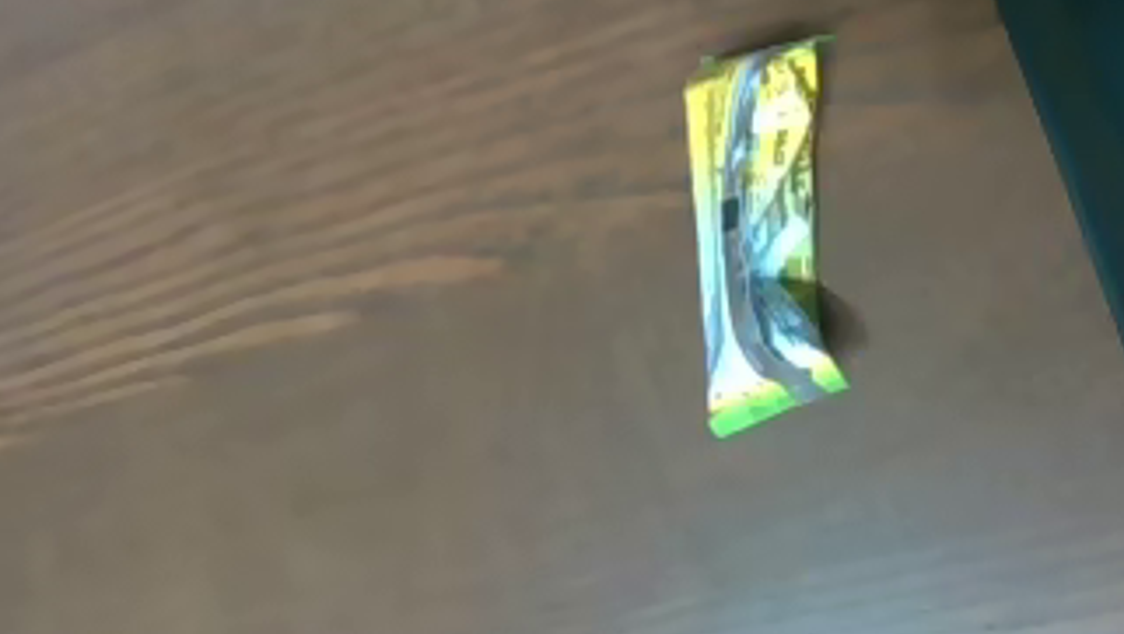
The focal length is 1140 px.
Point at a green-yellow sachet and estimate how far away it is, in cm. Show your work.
Location: (768, 243)
Edges: (755, 49), (774, 413)
Span in the image = sqrt((774 - 755)^2 + (413 - 49)^2) = 364 px
True span: about 11.5 cm
Depth = focal length * true span / span in the image = 1140 * 11.5 / 364 = 36.0 cm
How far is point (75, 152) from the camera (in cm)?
45.2
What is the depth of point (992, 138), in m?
0.363
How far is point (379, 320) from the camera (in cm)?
41.5
